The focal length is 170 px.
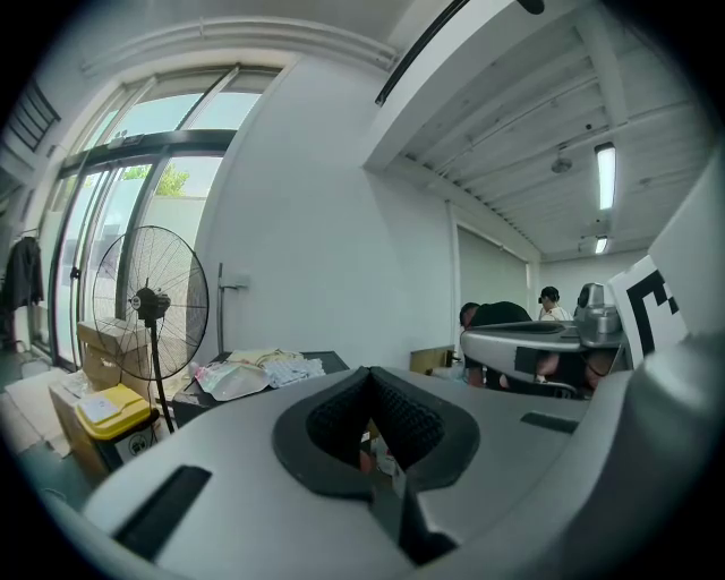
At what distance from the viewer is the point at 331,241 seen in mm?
1206

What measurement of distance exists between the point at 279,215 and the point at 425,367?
1.82 metres

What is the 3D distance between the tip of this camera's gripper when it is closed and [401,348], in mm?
1469

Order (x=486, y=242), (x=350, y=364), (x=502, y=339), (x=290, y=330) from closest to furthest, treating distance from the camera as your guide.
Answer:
(x=502, y=339) → (x=290, y=330) → (x=350, y=364) → (x=486, y=242)

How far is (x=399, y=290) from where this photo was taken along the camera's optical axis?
1.47 meters

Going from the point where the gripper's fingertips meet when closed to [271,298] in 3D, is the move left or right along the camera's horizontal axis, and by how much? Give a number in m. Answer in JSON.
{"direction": "left", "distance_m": 0.603}

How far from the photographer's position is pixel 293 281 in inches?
42.47

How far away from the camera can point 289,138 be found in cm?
106.0

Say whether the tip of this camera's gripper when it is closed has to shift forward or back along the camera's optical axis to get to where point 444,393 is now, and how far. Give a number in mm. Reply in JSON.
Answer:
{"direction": "back", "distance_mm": 39}

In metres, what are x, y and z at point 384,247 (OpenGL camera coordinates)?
(0.164, 0.337, -1.418)

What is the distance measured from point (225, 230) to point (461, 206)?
2.53 metres

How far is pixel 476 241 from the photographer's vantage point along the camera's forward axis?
94.45 inches

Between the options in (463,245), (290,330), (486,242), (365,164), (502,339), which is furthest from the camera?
(486,242)

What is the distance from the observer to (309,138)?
3.722 ft

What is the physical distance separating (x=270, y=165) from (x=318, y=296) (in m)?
1.03

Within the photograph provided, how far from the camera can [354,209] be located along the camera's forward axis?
1299mm

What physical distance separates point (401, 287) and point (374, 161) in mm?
1149

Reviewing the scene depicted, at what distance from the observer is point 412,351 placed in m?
1.52

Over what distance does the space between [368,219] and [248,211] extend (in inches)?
35.35

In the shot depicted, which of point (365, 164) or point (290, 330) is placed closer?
point (290, 330)

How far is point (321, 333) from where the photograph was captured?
1144 millimetres

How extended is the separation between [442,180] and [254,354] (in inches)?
95.01

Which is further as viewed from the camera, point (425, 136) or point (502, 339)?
point (425, 136)

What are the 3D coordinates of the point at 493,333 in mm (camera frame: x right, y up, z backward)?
(98, -35, -111)

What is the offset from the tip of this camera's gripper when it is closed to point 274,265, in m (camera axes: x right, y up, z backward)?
(-0.589, 0.194, -0.915)

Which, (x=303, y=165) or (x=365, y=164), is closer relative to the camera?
(x=303, y=165)

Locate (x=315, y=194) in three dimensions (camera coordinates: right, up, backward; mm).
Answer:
(-369, 695, -1160)
